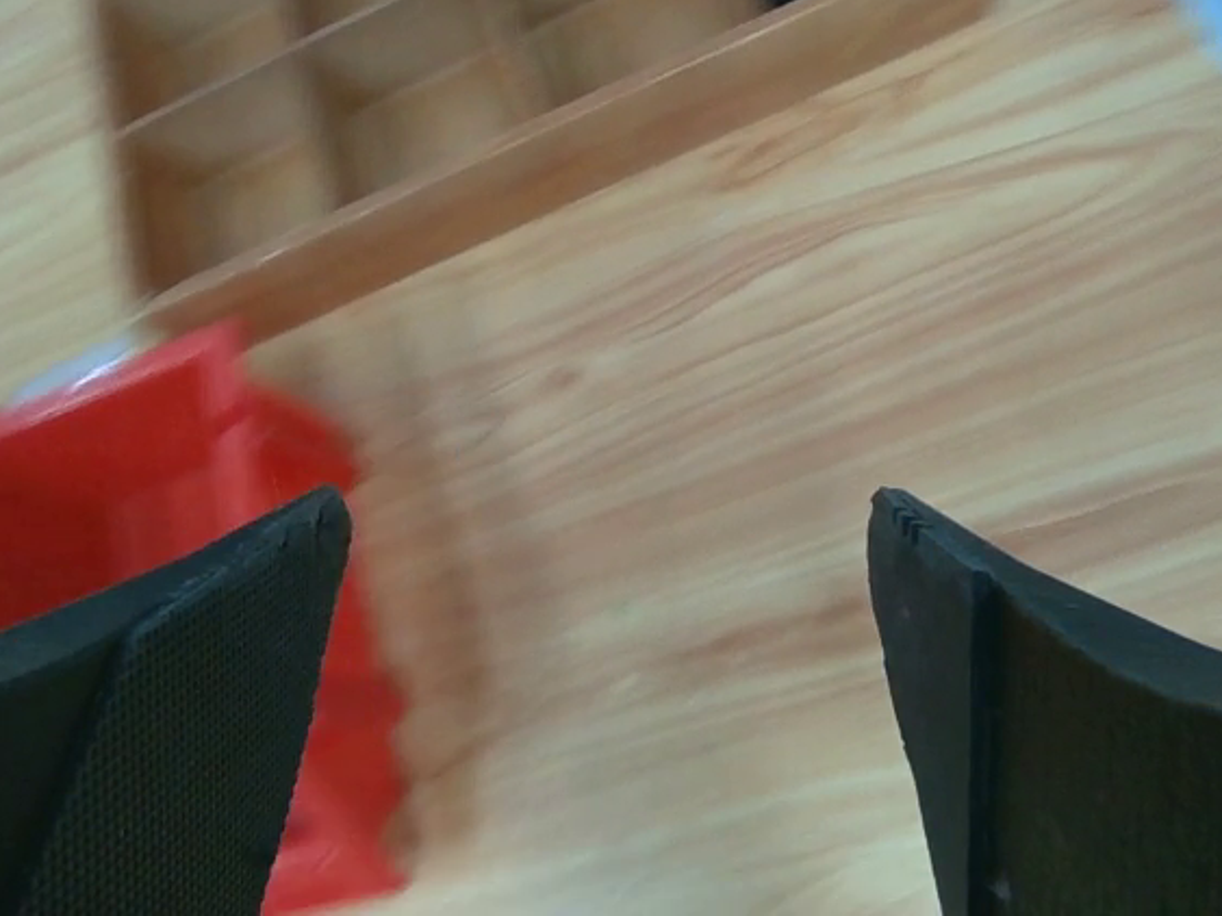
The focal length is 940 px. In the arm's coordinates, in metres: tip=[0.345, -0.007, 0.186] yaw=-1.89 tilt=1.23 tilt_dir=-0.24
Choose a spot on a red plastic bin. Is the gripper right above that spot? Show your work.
Red plastic bin: pixel (96, 480)
Going straight down, the gripper lands at: (746, 629)
Error right in the picture: about -0.238 m
Error up in the picture: about 0.057 m
Picture right, in the arm's axes = (cos(yaw), sin(yaw)) = (cos(-1.89), sin(-1.89)) = (-0.314, -0.949)
Picture up, in the arm's axes = (-sin(yaw), cos(yaw)) = (0.949, -0.314)
Move = error right * picture right + error up * picture up = -0.238 * (-0.314, -0.949) + 0.057 * (0.949, -0.314) = (0.129, 0.208) m
Target = tip + move = (0.345, -0.007) + (0.129, 0.208) = (0.474, 0.201) m
Length of the move = sqrt(0.129^2 + 0.208^2) = 0.245 m
Lined up (within 0.02 m)? 0.245 >= 0.02, so no
